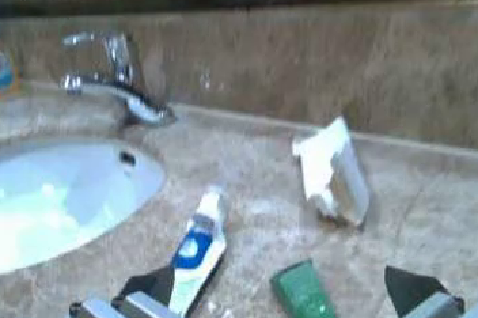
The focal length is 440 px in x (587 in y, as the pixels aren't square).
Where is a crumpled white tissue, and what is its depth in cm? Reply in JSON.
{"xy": [334, 171], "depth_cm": 39.1}
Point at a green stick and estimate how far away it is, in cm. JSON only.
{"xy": [304, 292], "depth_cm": 32.0}
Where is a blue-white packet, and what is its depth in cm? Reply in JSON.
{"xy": [193, 256], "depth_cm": 38.6}
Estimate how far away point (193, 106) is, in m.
0.783
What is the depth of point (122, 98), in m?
0.726
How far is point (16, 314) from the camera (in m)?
0.368
